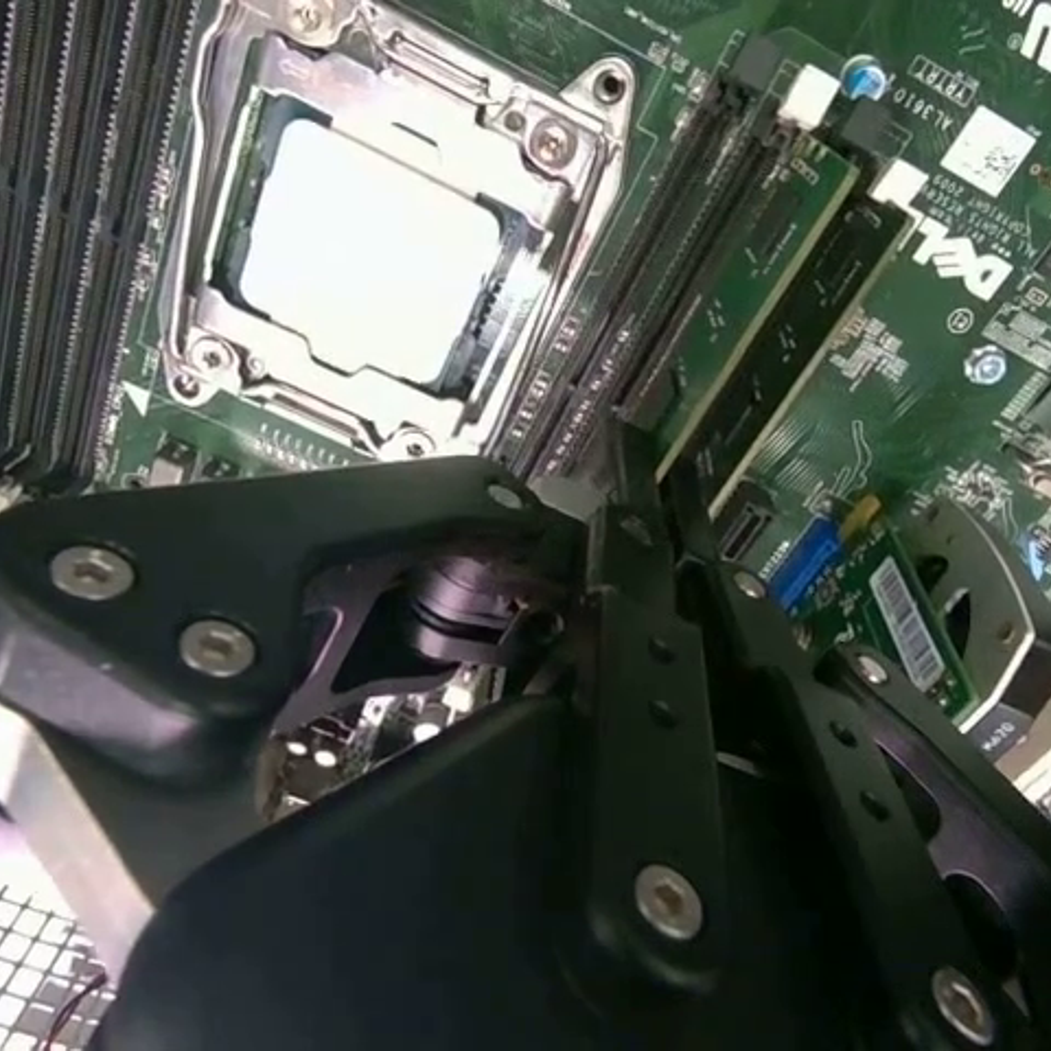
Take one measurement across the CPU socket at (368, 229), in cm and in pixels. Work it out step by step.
Real size ≈ 7.5 cm
Edge pixels: (193, 192), (574, 274)
Size in the image = √((574 − 193)² + (274 − 192)²) = 390 px
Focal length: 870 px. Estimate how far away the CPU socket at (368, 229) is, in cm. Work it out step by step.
Distance from the camera = focal length × real size / size in the image = 870 × 7.5 / 390 = 16.7 cm
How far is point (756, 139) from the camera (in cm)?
15.6
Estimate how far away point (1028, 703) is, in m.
0.136
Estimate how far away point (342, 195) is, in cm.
16.1
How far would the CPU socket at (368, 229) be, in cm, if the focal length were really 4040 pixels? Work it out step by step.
Distance from the camera = focal length × real size / size in the image = 4040 × 7.5 / 390 = 77.7 cm
